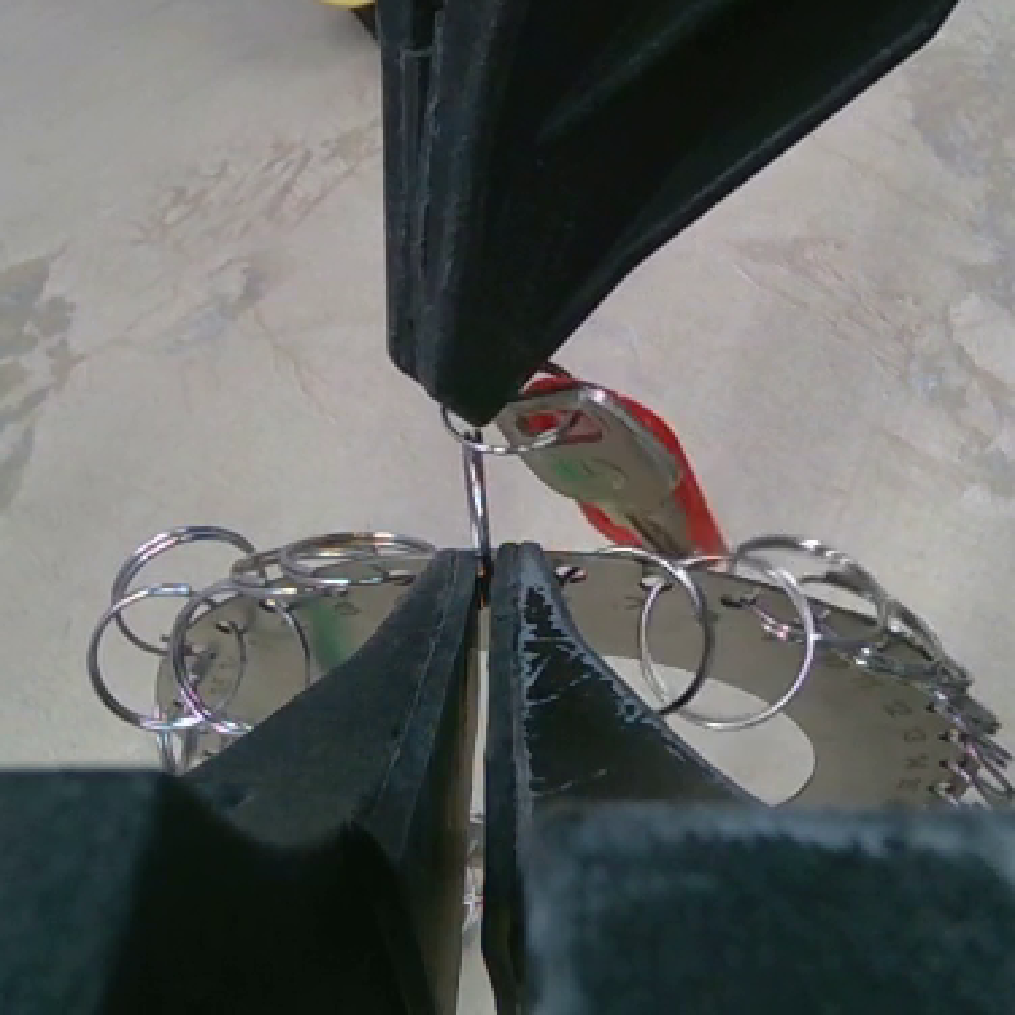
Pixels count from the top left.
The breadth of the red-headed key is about 1.7 centimeters.
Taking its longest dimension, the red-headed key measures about 3.4 centimeters.
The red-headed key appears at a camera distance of 15.2 centimeters.
